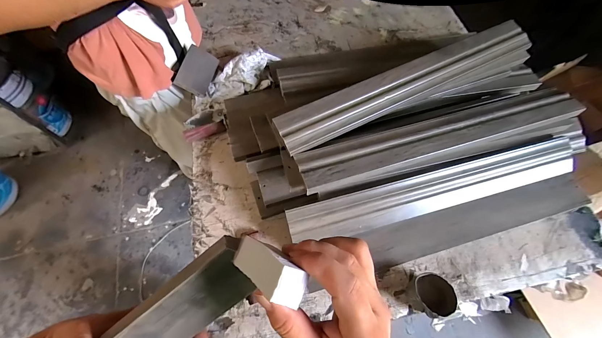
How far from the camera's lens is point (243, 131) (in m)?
0.513

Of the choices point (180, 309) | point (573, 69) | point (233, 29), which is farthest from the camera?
point (573, 69)

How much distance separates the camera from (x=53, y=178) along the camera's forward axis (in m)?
1.281

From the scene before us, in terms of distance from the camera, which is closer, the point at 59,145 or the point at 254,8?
the point at 254,8

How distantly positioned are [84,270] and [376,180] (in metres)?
1.353

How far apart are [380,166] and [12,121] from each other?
160.2cm

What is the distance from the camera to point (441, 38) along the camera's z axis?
2.340 feet

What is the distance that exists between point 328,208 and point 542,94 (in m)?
0.509

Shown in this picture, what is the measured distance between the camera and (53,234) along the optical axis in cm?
120.3

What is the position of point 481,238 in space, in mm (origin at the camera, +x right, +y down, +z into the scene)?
(336, 129, 484)

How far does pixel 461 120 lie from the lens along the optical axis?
497 mm

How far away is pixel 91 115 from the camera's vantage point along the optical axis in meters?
1.406

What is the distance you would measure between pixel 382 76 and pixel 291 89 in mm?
184

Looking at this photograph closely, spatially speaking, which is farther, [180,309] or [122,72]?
[122,72]

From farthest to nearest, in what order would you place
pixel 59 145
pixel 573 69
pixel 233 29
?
1. pixel 59 145
2. pixel 573 69
3. pixel 233 29

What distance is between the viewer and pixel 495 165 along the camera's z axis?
0.492 m

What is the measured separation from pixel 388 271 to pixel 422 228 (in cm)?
9.9

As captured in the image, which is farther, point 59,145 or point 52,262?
point 59,145

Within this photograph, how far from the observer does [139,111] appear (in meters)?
0.620

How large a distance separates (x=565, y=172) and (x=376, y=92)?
41.9 cm

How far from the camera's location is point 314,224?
450mm

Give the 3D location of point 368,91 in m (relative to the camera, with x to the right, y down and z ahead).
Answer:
(0.128, -0.147, 0.491)

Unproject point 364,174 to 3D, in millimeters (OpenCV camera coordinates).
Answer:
(106, 10, 432)
